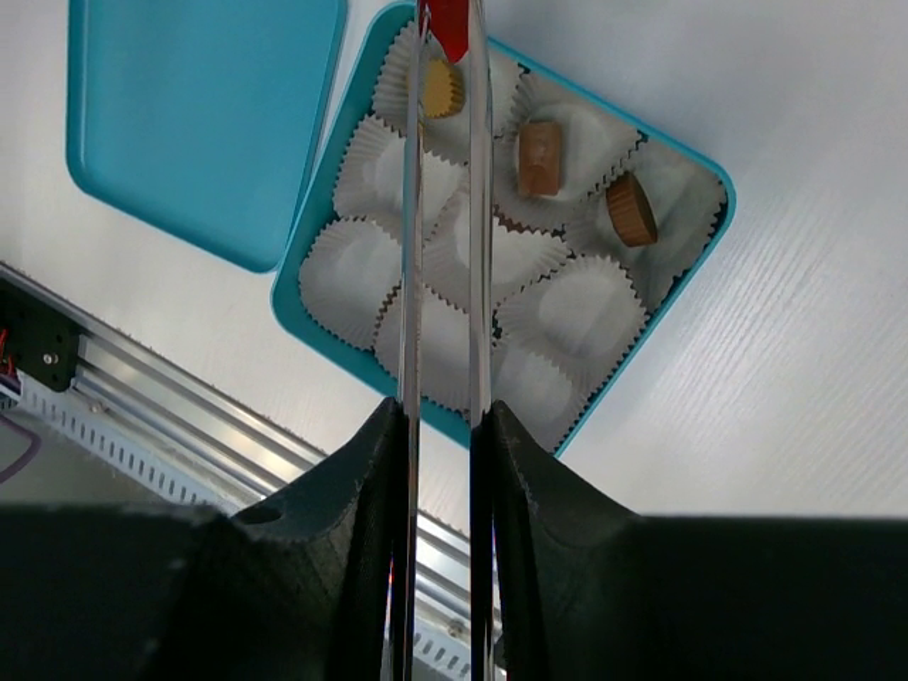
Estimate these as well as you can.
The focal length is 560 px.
Lateral shift needed to align the end effector with the teal lid in centimetres? Leave out the unit. Positive means right.

-16.2

How far must you still advance to be level with the teal lid in centimetres? Leave out the unit.

26.3

